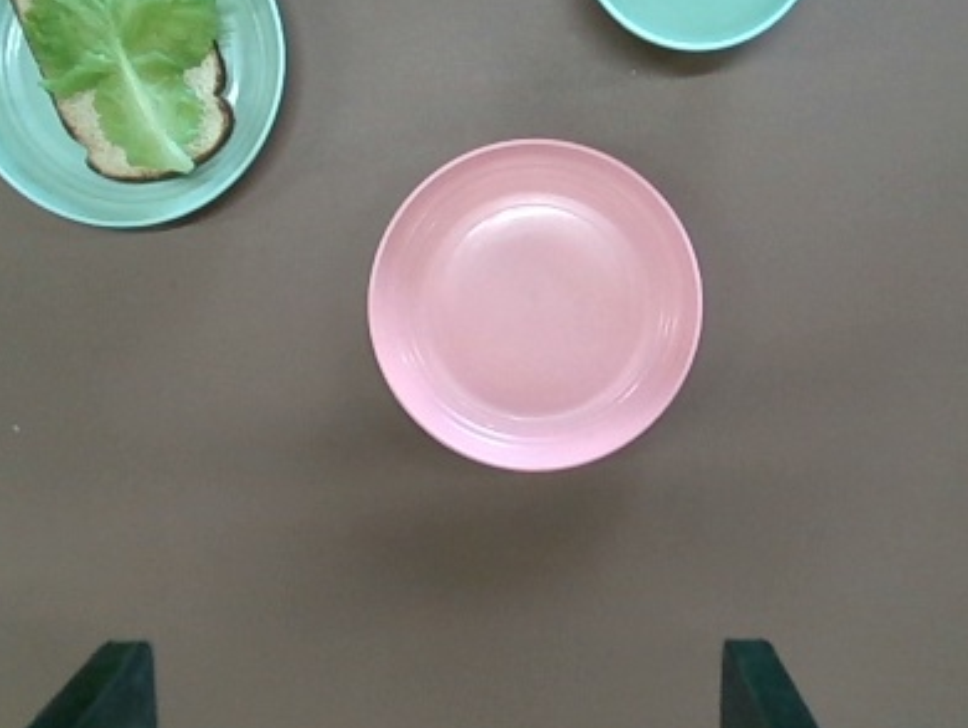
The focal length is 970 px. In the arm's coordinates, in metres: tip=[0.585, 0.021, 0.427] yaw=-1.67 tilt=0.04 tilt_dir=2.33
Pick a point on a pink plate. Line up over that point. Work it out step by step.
Pink plate: pixel (534, 299)
Going straight down, the gripper lands at: (505, 317)
Gap right in the picture: about 0.019 m
Gap up in the picture: about 0.011 m
Picture right, in the arm's axes = (cos(yaw), sin(yaw)) = (cos(-1.67), sin(-1.67)) = (-0.099, -0.995)
Picture up, in the arm's axes = (-sin(yaw), cos(yaw)) = (0.995, -0.099)
Move = gap right * picture right + gap up * picture up = 0.019 * (-0.099, -0.995) + 0.011 * (0.995, -0.099) = (0.009, -0.020) m
Target = tip + move = (0.585, 0.021) + (0.009, -0.020) = (0.594, 0.001) m
Distance to move = sqrt(0.009^2 + (-0.020)^2) = 0.022 m
Lined up to begin with (within 0.02 m)? 0.022 >= 0.02, so no
